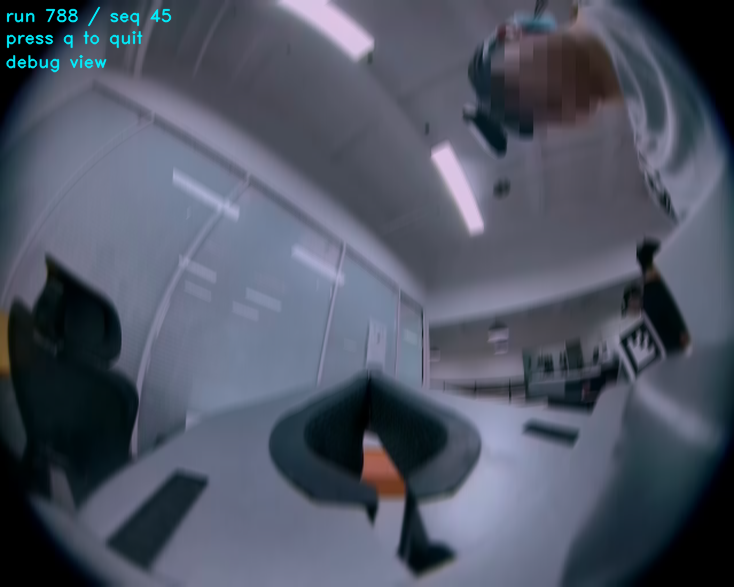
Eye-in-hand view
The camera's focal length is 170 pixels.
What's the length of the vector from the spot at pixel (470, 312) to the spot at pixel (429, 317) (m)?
0.84

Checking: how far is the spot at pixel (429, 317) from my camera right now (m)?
3.50

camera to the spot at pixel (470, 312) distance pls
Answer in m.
3.01

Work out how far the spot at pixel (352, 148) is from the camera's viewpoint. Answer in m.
2.00

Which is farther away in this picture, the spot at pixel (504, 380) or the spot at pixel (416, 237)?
spot at pixel (504, 380)

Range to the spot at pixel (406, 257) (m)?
3.30

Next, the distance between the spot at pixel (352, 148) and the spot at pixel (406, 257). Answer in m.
2.09

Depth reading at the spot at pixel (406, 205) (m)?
2.78

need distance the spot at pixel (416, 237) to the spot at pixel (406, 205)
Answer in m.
0.79

